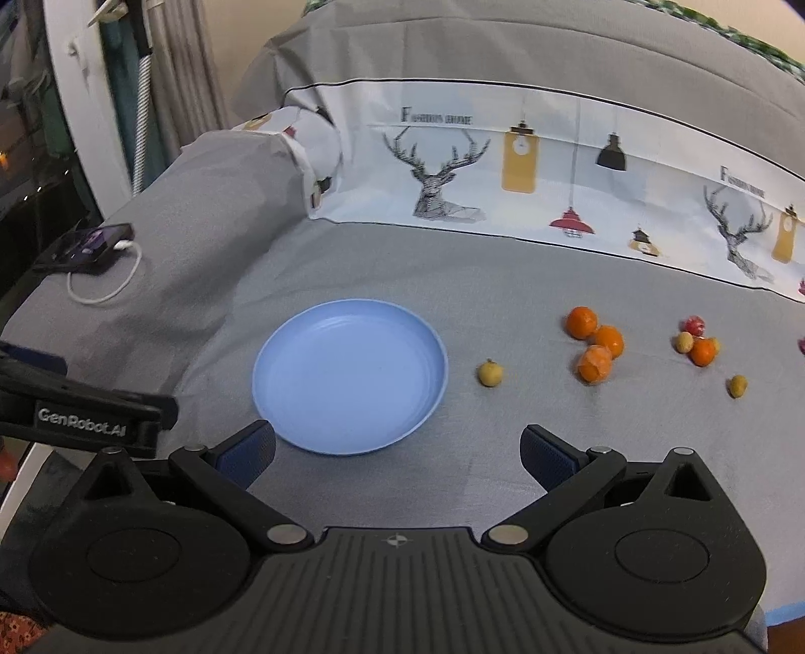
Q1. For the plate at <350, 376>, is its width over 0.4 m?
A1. no

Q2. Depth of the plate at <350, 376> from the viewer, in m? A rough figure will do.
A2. About 0.39 m.

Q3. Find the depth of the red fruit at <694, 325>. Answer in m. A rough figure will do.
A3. Roughly 0.39 m.

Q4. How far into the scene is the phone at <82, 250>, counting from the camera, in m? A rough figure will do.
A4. Approximately 0.30 m.

